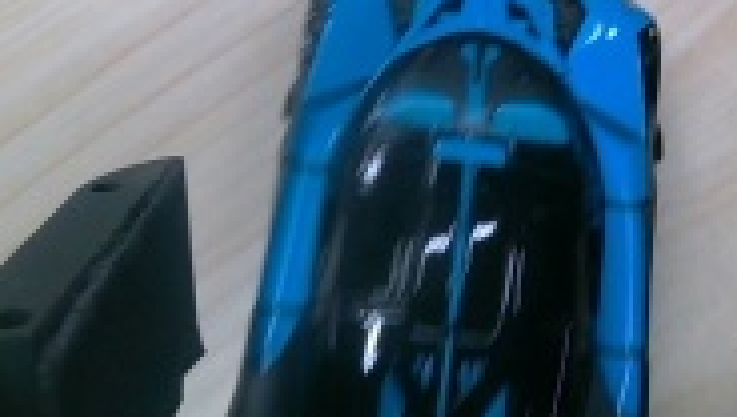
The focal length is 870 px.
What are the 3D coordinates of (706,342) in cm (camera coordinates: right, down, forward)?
(6.2, 2.4, 15.8)

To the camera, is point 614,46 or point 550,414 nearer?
point 550,414

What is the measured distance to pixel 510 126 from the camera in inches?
5.93

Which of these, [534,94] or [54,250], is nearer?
[54,250]

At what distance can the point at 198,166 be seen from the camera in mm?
177

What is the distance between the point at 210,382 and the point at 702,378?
88 mm

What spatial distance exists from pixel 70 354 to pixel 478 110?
97mm

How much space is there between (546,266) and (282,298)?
0.136ft

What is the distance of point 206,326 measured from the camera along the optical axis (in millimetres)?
164

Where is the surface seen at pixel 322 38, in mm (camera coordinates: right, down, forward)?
(-8, -31, 158)

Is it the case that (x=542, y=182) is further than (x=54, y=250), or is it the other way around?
(x=542, y=182)

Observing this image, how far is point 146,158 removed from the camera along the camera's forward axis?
0.586 ft

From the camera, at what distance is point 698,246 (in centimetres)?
16.6

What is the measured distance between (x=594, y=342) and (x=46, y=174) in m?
0.113

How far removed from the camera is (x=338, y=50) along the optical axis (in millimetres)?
158

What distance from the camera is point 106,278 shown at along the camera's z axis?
79 millimetres

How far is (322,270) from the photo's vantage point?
13.8 cm

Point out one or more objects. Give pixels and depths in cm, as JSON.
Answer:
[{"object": "car", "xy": [458, 278], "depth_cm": 12.9}]
